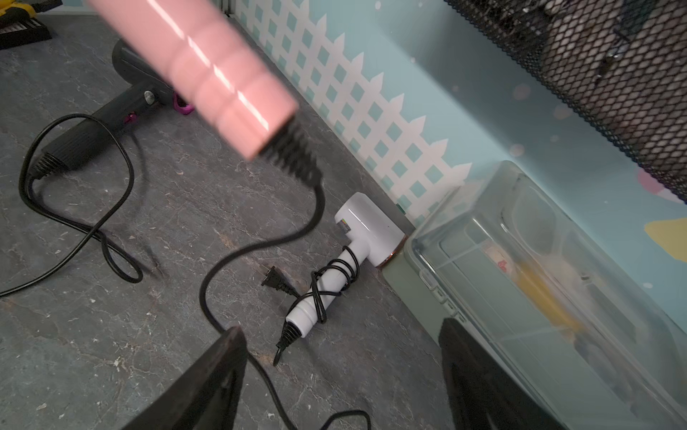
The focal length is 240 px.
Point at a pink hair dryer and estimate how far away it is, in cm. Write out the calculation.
Position in the image: (180, 33)
Edge pixels: (191, 104), (249, 47)
Span in the image = √((249 − 191)² + (104 − 47)²) = 81 px
Physical span ≈ 3.2 cm
Distance from the camera = focal length × physical span / span in the image = 240 × 3.2 / 81 = 9.5 cm
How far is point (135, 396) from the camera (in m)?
0.25
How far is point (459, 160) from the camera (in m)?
0.46
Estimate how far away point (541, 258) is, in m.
0.28
